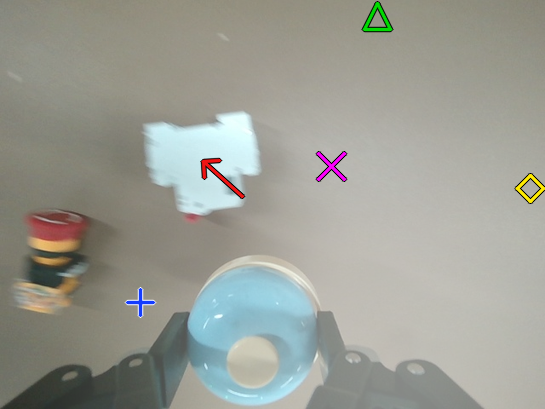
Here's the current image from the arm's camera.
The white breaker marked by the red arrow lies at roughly 23.8cm from the camera.
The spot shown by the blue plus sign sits 28.7cm from the camera.
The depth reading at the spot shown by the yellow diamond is 27.9cm.
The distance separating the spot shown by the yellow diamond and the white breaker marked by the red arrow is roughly 27.4cm.
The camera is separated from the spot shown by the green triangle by 25.8cm.
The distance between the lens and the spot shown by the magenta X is 27.3cm.
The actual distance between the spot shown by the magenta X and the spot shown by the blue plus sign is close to 20.3cm.
